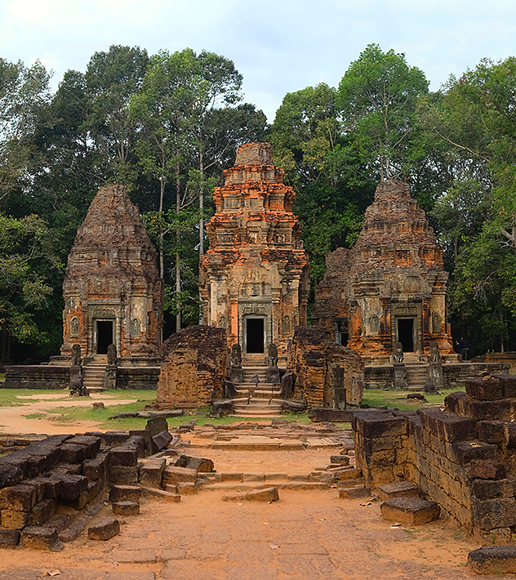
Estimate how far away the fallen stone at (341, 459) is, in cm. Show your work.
Edge pixels: (330, 458), (349, 460)
Actual span ≈ 29.6 cm
Span in pixels = √((349 − 330)² + (460 − 458)²) = 19 px
Focal length ≈ 600 px
Distance from the camera = focal length × actual span ÷ span in pixels = 600 × 29.6 ÷ 19 = 934.7 cm
